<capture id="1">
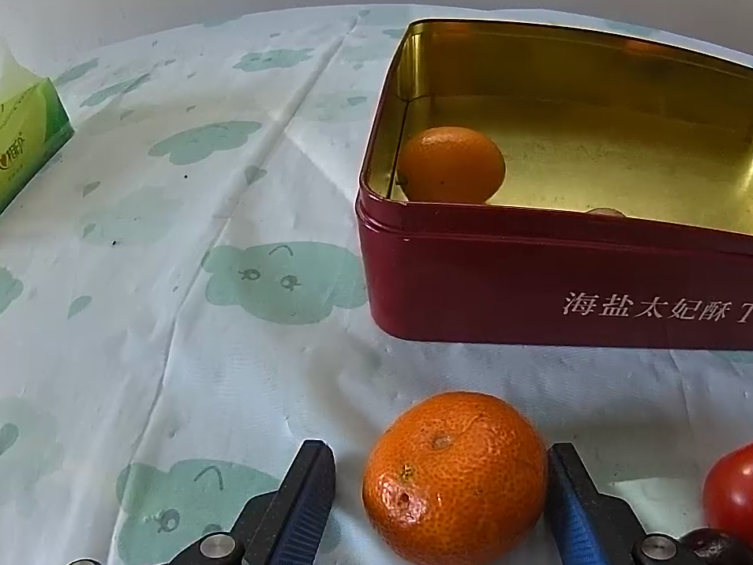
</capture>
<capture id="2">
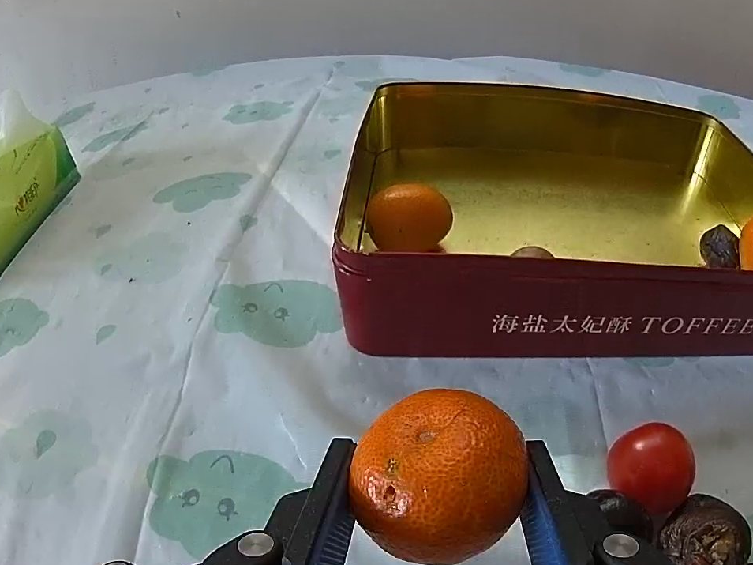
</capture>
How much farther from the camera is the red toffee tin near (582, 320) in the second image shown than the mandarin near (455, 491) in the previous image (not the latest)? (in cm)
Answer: 8.8 centimeters
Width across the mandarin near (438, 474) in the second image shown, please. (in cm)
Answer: 4.1 centimeters
